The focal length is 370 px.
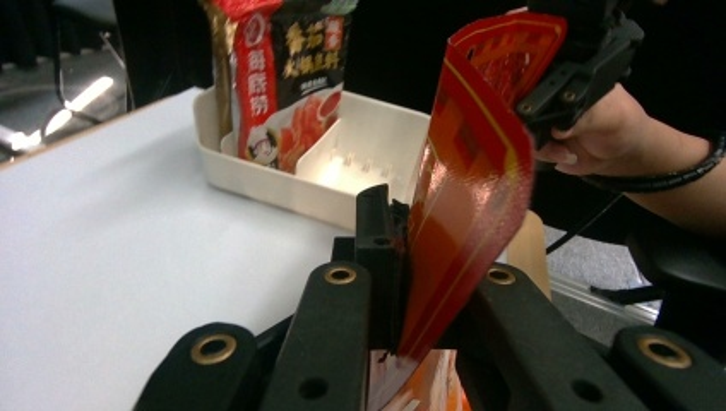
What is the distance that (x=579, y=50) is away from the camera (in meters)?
0.198

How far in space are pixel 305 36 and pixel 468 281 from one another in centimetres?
34.2

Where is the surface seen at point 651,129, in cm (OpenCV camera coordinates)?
(21.2, -5.6, 26.9)

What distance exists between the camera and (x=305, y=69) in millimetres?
367

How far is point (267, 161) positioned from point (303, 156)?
40 mm

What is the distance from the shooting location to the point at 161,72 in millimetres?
1325

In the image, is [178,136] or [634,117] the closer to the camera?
[634,117]

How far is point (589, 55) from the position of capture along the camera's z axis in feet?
0.647

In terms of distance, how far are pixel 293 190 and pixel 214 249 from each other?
89mm

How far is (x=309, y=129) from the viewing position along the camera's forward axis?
1.307 feet

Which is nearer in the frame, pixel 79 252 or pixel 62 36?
pixel 79 252

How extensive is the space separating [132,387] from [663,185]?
1.360 ft

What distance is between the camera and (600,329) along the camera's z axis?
118.5 cm

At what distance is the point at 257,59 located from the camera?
0.324m

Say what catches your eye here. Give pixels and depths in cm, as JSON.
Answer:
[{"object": "tray", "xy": [343, 163], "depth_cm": 47.5}]

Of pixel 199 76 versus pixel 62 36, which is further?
pixel 62 36

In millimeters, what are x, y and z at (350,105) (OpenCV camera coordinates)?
(-13, -117, 437)

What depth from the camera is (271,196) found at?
0.376 metres
